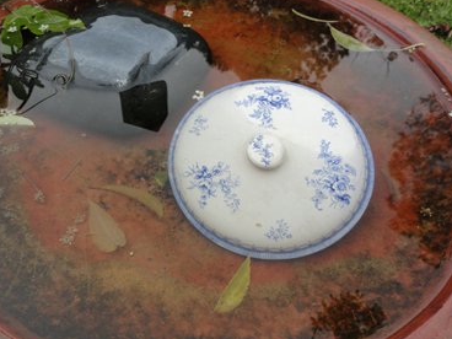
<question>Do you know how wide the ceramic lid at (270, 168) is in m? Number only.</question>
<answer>0.198</answer>
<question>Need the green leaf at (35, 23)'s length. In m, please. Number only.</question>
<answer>0.087</answer>
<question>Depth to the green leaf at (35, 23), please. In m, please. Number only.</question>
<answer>0.862</answer>
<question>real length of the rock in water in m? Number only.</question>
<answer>0.215</answer>
